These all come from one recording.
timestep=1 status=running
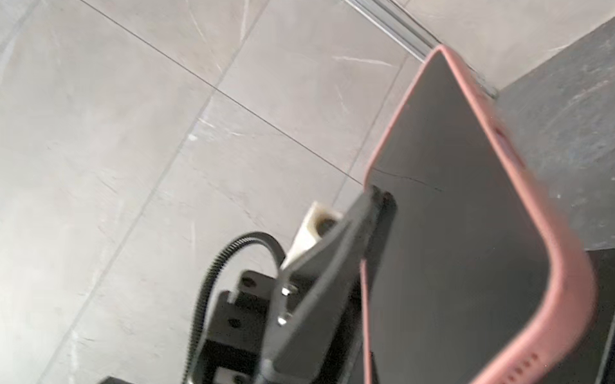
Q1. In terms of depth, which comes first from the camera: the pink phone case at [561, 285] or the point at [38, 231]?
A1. pink phone case at [561, 285]

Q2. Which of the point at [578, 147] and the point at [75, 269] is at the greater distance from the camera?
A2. point at [75, 269]

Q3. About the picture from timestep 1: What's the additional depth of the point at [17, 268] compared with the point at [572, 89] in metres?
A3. 0.147

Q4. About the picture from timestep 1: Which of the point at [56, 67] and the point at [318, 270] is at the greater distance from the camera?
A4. point at [56, 67]

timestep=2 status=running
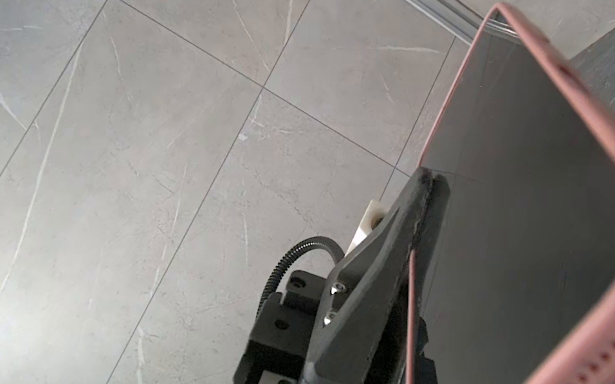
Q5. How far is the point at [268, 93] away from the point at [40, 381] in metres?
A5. 0.521

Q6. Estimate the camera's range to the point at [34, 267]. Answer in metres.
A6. 0.713

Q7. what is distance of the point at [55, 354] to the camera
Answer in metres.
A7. 0.695

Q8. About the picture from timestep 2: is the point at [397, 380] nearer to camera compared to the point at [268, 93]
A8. Yep

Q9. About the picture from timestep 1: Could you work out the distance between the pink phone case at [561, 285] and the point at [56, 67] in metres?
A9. 0.805

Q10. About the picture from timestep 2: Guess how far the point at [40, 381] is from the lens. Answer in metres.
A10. 0.689

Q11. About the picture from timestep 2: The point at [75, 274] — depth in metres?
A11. 0.714

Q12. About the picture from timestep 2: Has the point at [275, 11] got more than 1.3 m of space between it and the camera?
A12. Nope

